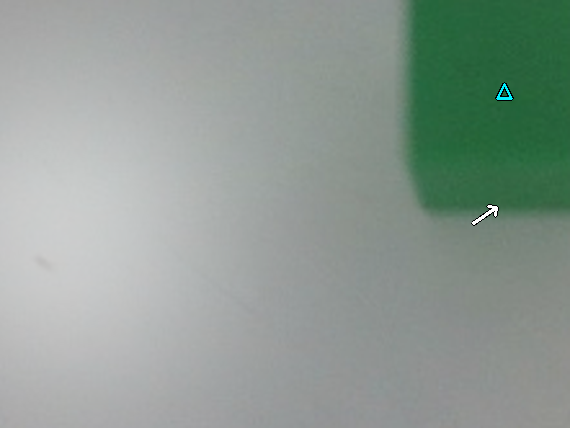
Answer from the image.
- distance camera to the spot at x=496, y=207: 33.3 cm
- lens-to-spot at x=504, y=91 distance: 29.5 cm
